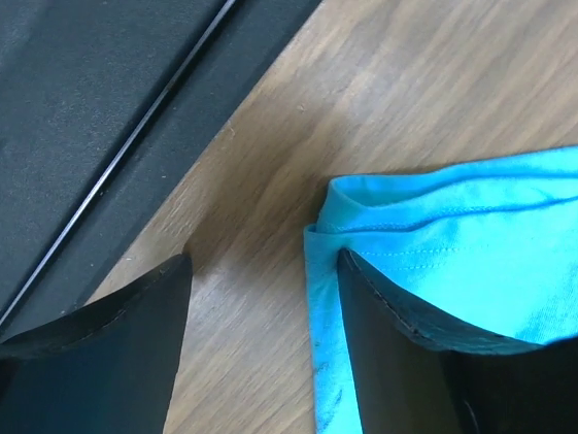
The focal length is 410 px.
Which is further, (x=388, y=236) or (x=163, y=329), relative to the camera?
(x=388, y=236)

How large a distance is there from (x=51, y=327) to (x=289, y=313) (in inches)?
3.71

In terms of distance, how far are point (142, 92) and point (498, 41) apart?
4.58 inches

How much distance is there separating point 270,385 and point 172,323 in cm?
7.0

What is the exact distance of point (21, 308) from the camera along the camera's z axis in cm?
15.4

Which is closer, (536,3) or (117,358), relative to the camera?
(117,358)

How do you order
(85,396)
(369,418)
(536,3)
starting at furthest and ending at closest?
(536,3) > (369,418) > (85,396)

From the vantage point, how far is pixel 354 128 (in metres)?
0.138

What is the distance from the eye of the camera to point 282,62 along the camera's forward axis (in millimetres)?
130

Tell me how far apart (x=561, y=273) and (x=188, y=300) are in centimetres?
14.0

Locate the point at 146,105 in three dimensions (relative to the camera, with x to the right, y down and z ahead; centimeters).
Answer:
(-4.7, -3.7, 13.2)

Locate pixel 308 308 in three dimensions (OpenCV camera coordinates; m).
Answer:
(0.007, 0.035, 0.159)

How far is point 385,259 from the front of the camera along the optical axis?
150 millimetres

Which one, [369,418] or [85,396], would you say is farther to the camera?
[369,418]

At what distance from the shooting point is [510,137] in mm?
142

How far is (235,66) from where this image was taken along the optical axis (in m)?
0.129

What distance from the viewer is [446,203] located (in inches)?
5.71

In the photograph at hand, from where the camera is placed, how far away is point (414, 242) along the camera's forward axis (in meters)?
0.148

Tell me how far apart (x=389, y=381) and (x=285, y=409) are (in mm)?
107

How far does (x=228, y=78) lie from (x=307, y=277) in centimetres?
7.6

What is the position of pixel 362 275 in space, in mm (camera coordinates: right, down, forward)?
(21, 17, 116)

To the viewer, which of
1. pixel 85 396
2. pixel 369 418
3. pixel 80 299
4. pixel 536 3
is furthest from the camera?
pixel 80 299

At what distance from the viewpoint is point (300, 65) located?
5.12 inches
